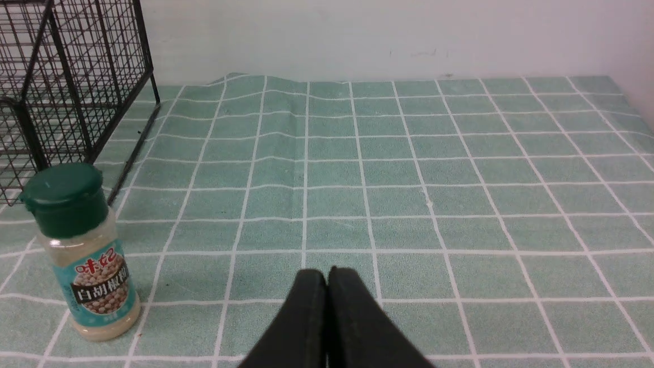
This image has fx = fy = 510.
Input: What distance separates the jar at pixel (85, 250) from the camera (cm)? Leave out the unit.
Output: 26.6
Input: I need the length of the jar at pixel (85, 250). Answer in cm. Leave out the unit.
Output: 10.7
